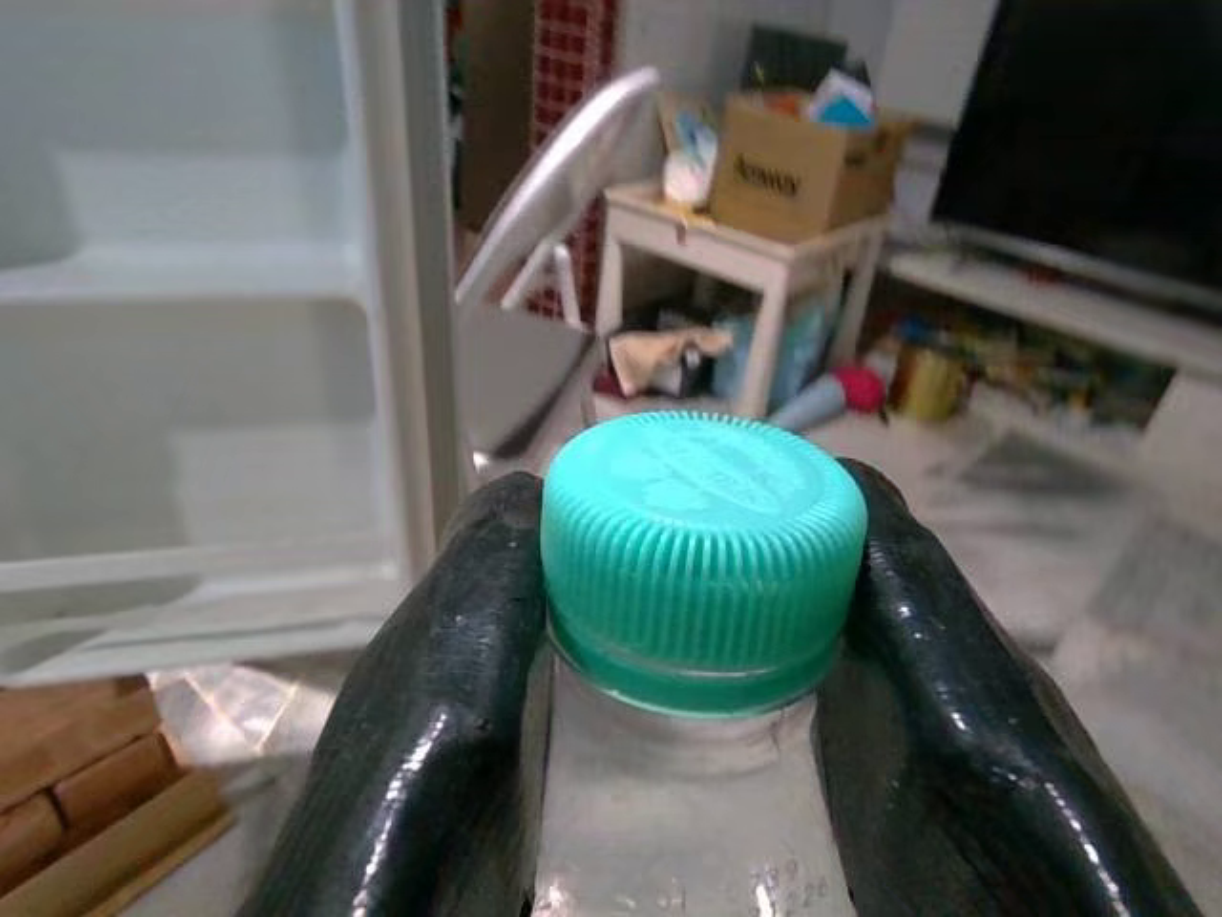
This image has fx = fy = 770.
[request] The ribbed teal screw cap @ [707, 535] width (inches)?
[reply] ~1 inch
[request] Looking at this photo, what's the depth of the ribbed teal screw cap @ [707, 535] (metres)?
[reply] ~0.06 metres
